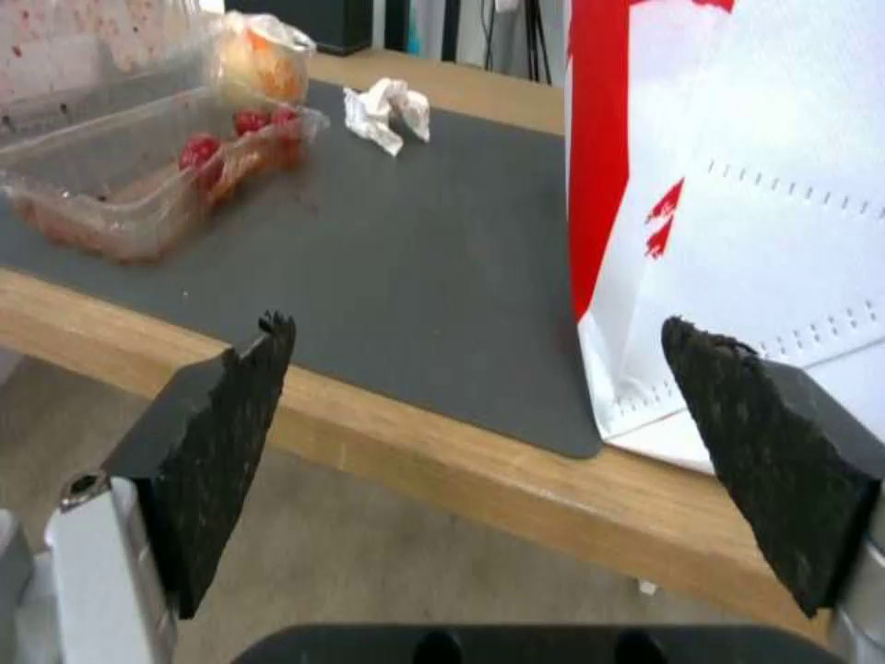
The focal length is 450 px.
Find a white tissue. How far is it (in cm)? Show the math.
Position in the image: (367, 109)
Opposite edges: (345, 118), (428, 115)
Size in pixels = √((428 - 345)² + (118 - 115)²) = 83 px
Physical size ≈ 8.1 cm
Distance from the camera = focal length × physical size / size in pixels = 450 × 8.1 / 83 = 43.9 cm
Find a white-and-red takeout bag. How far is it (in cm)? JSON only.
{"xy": [726, 118], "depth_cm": 15.2}
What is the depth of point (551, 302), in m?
0.288
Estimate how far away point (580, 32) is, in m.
0.206
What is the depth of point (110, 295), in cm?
23.7
